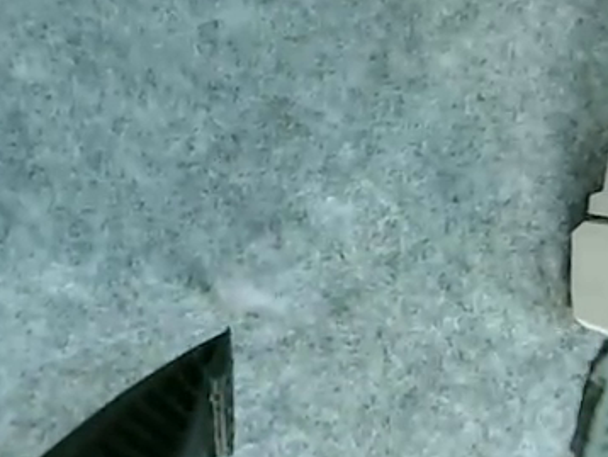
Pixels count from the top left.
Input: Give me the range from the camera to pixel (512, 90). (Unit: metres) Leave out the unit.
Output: 0.147
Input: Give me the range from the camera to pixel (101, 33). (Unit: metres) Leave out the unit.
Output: 0.129
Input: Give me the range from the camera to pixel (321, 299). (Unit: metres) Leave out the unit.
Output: 0.141
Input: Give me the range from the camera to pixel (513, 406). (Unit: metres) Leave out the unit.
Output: 0.152
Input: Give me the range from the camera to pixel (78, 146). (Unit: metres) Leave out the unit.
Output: 0.129
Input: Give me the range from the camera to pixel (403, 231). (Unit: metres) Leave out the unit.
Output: 0.144
